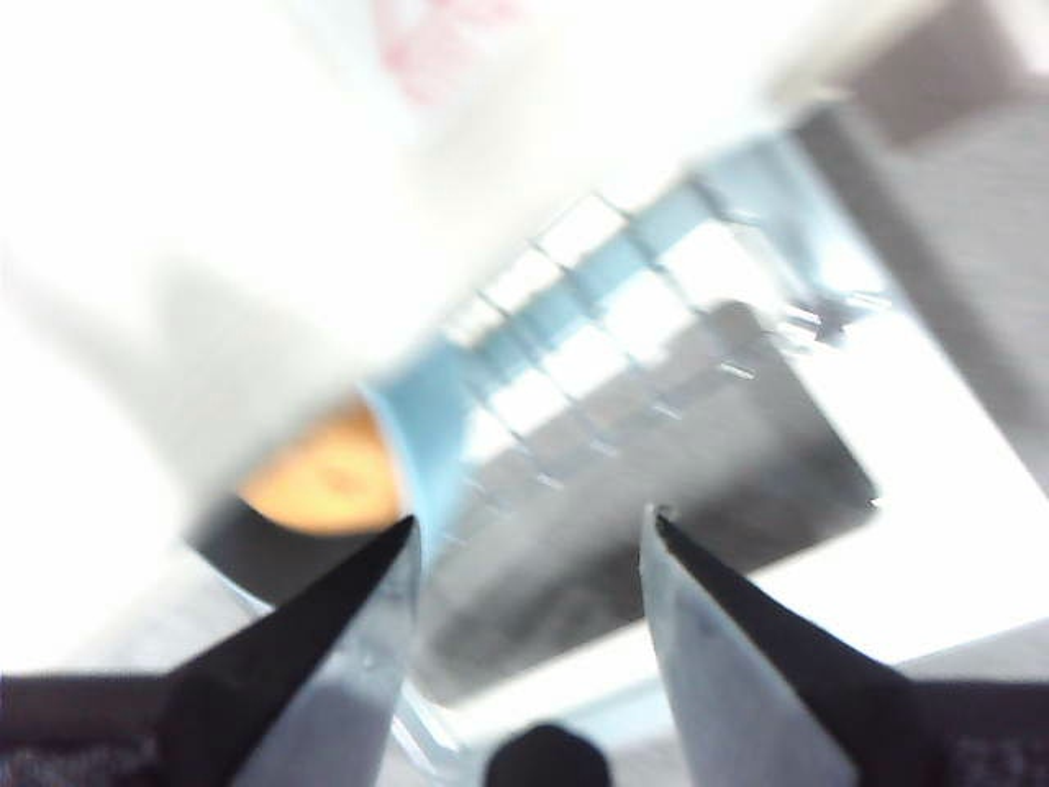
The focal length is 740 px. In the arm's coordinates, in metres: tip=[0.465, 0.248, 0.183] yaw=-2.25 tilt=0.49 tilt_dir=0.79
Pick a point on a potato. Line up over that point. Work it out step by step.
Potato: pixel (330, 477)
Going straight down, the gripper lands at: (739, 342)
Error right in the image: about -0.074 m
Error up in the image: about -0.016 m
Image right, in the arm's axes = (cos(yaw), sin(yaw)) = (cos(-2.25), sin(-2.25)) = (-0.628, -0.778)
Image up, in the arm's axes = (-sin(yaw), cos(yaw)) = (0.778, -0.628)
Move = error right * image right + error up * image up = -0.074 * (-0.628, -0.778) + (-0.016) * (0.778, -0.628) = (0.034, 0.068) m
Target = tip + move = (0.465, 0.248) + (0.034, 0.068) = (0.499, 0.316) m
Distance to move = sqrt(0.034^2 + 0.068^2) = 0.076 m
Lined up before the move (within 0.02 m)? 0.076 >= 0.02, so no
